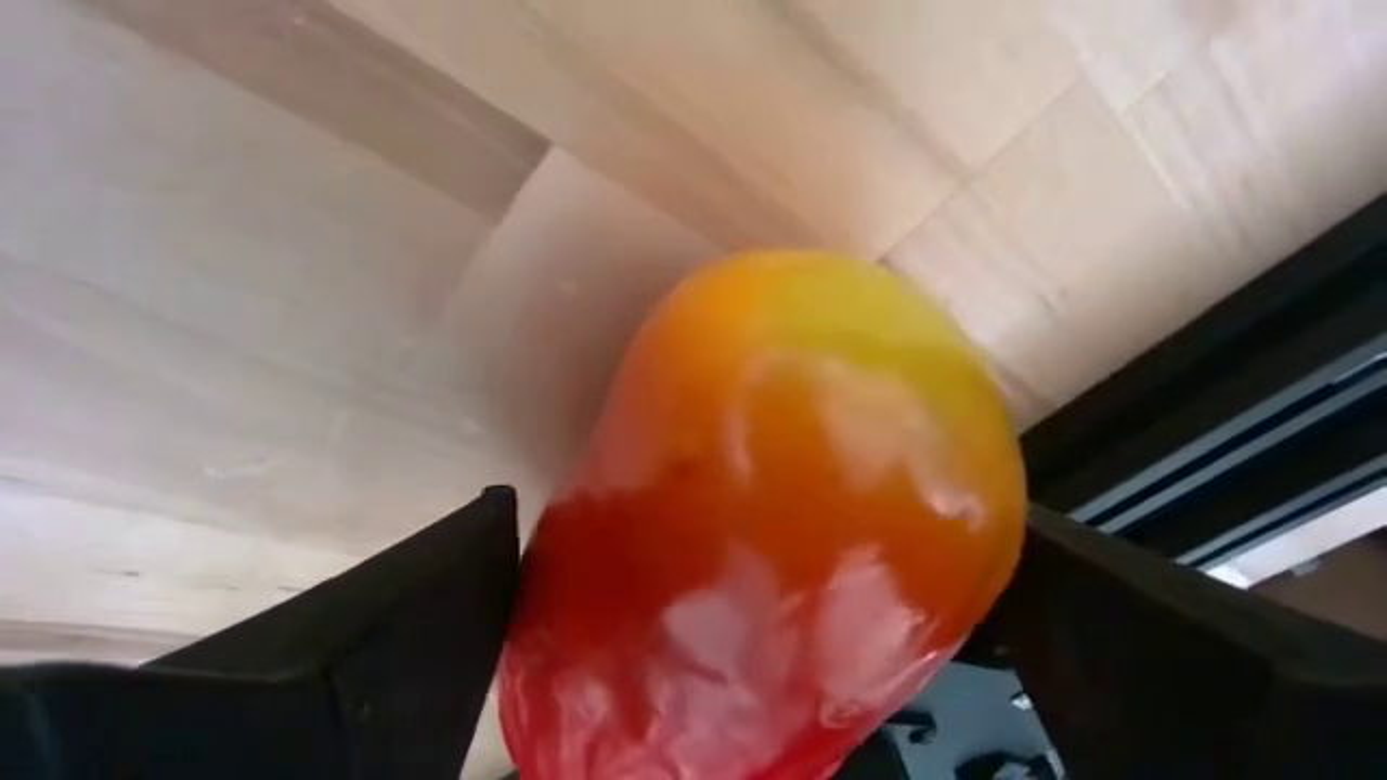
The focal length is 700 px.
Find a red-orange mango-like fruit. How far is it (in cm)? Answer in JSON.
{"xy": [763, 510], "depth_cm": 7.6}
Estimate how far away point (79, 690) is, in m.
0.04
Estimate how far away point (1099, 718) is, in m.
0.08
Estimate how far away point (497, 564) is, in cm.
9.3
